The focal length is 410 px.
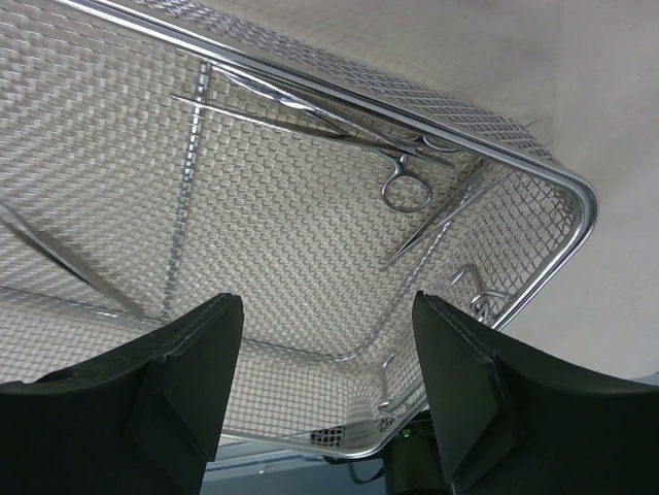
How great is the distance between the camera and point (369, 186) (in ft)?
0.739

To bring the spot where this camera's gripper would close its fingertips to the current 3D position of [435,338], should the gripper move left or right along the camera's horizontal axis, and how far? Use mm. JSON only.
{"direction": "right", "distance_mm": 34}

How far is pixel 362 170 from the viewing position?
0.219 m

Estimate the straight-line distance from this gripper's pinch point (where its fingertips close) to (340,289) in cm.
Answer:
12.7

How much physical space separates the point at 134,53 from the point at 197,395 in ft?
0.522

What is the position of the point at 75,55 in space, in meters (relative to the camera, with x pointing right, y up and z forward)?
(-0.115, 0.087, 0.183)

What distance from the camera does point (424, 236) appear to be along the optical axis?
0.809ft

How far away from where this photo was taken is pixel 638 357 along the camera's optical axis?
34.1 centimetres

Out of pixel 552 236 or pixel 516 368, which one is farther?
pixel 552 236

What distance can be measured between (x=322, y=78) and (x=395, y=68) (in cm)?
7.3

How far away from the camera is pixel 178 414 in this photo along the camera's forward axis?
3.45 inches

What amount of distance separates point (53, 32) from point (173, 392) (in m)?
0.179

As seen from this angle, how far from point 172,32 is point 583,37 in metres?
0.172

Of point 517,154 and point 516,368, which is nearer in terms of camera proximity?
point 516,368

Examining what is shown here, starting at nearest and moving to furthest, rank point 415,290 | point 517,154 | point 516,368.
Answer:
point 516,368, point 517,154, point 415,290

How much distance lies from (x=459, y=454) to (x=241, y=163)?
17.2 cm

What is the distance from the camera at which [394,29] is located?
0.175m

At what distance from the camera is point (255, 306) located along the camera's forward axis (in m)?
0.288

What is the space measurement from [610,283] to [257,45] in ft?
0.915

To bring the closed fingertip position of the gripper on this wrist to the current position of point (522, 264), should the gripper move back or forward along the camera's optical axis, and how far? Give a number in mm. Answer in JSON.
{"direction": "forward", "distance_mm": 45}

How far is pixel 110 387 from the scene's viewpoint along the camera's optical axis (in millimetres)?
64

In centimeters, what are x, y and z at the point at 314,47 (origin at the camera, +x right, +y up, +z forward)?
(-0.6, 8.8, 18.0)

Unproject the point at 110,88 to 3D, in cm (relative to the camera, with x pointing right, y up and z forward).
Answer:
(-10.4, 7.5, 19.2)

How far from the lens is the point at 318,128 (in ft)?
0.670

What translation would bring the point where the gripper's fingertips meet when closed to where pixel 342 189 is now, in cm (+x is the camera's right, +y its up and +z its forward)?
(1.1, 5.0, 7.7)

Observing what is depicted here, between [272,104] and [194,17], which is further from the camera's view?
[272,104]

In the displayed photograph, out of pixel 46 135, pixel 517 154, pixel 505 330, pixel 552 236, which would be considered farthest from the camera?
pixel 505 330
